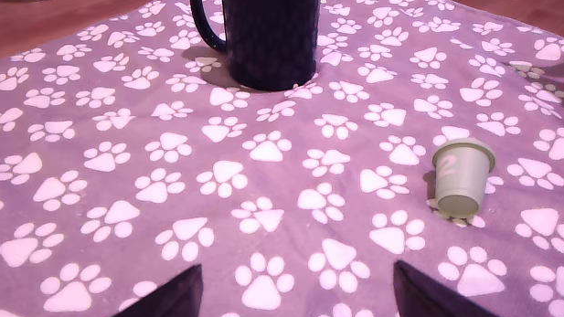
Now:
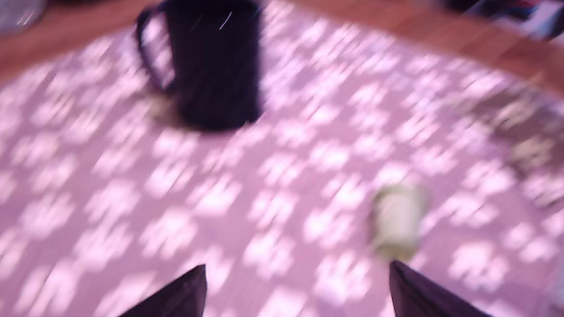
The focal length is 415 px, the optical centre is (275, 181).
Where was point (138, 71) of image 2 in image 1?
[190, 32]
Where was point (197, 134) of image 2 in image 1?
[250, 90]
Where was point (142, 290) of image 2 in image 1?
[193, 232]
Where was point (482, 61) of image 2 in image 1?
[549, 31]
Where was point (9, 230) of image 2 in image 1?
[68, 171]
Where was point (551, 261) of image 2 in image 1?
out of view
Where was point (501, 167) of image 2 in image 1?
out of view
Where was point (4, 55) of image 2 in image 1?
[61, 15]
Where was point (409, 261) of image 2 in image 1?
[474, 218]
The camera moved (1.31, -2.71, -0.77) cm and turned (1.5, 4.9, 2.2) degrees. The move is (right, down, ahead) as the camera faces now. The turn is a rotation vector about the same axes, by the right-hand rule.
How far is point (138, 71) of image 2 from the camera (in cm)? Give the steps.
Match in image 1: (190, 32)
Lens distortion: small
Corrected for the turn = (190, 32) rotated by (-1.5, -4.9, -2.2) degrees = (148, 45)
Parallax in y = 45 - 71 = -26 px
Pixels from centre = 45 - 181 = -136 px
Depth = (focal length * move down - pixels from centre * move ahead) / parallax = (415 * (-2.71) - (-136) * (-0.77)) / (-26) = (-1124.65 - 104.72) / (-26) = -1229.37 / (-26) = 47.3 cm
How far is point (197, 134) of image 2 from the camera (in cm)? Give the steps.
Match in image 1: (250, 90)
Lens distortion: small
Corrected for the turn = (250, 90) rotated by (-1.5, -4.9, -2.2) degrees = (211, 102)
Parallax in y = 102 - 134 = -32 px
Pixels from centre = 102 - 181 = -79 px
Depth = (focal length * move down - pixels from centre * move ahead) / parallax = (415 * (-2.71) - (-79) * (-0.77)) / (-32) = (-1124.65 - 60.83) / (-32) = -1185.48 / (-32) = 37.0 cm
